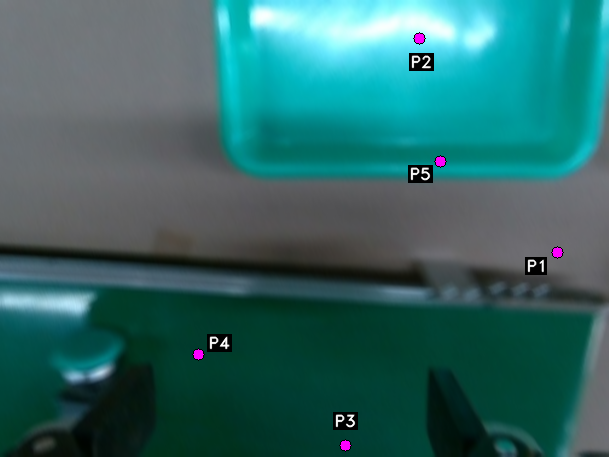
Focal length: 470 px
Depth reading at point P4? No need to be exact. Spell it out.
Thirty-two centimetres
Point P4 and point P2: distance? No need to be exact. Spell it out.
Twenty-six centimetres
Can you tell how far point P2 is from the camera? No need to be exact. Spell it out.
Thirty-one centimetres
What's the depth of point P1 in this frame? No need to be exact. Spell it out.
Thirty-five centimetres
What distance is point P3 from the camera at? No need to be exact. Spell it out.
Thirty-three centimetres
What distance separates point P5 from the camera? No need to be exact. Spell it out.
Thirty-two centimetres
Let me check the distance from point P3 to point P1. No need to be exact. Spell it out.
Twenty-one centimetres
